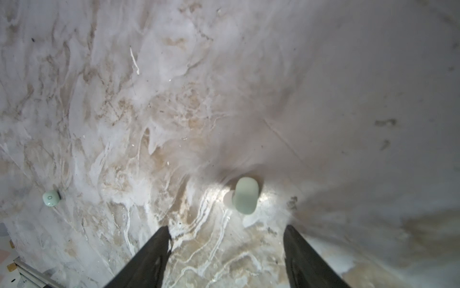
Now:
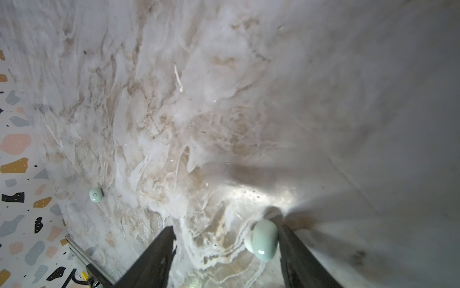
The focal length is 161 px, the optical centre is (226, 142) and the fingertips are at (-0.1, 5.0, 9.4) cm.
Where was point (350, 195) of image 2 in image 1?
[282, 150]
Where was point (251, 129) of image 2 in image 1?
[203, 103]
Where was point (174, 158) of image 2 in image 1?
[135, 142]
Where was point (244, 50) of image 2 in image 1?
[192, 31]
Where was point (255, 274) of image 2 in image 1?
[216, 242]
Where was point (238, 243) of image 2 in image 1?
[199, 215]
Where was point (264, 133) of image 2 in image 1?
[213, 105]
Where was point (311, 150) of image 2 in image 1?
[250, 115]
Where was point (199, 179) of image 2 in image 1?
[160, 159]
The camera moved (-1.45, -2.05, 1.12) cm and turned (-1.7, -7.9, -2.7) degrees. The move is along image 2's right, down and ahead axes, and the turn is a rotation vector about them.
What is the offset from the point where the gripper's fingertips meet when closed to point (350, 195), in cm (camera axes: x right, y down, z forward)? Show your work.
Same point in image 1: (282, 150)
Lens distortion: small
Corrected for the turn = (282, 150) rotated by (1.7, 7.9, 2.7) degrees = (308, 149)
Disparity in y = 149 - 195 = -46 px
Pixels from centre = 149 - 142 = 7 px
Depth = (focal length × move down - pixels from centre × move ahead) / disparity = (161 × (-2.05) - 7 × 1.12) / (-46) = (-330.05 - 7.84) / (-46) = -337.89 / (-46) = 7.3 cm
Right of the camera = (x - centre x) × depth / focal length = (350 - 226) × 7.3 / 161 = 5.6 cm
Down from the camera = (y - centre y) × depth / focal length = (195 - 142) × 7.3 / 161 = 2.4 cm
From the fingertips = (right, down, depth) - fingertips = (5.6, 2.4, 7.3) - (-0.1, 5.0, 9.4) = (5.7, -2.6, -2.1) cm
Between the fingers? no
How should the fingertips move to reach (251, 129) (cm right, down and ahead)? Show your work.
Same point in image 1: (203, 103)
Lens distortion: small
Corrected for the turn = (203, 103) rotated by (1.7, 7.9, 2.7) degrees = (227, 98)
Disparity in y = 98 - 129 = -31 px
Pixels from centre = 98 - 142 = -44 px
Depth = (focal length × move down - pixels from centre × move ahead) / disparity = (161 × (-2.05) - (-44) × 1.12) / (-31) = (-330.05 - (-49.28)) / (-31) = -280.77 / (-31) = 9.1 cm
Right of the camera = (x - centre x) × depth / focal length = (251 - 226) × 9.1 / 161 = 1.4 cm
Down from the camera = (y - centre y) × depth / focal length = (129 - 142) × 9.1 / 161 = -0.7 cm
From the fingertips = (right, down, depth) - fingertips = (1.4, -0.7, 9.1) - (-0.1, 5.0, 9.4) = (1.5, -5.7, -0.3) cm
Between the fingers? no
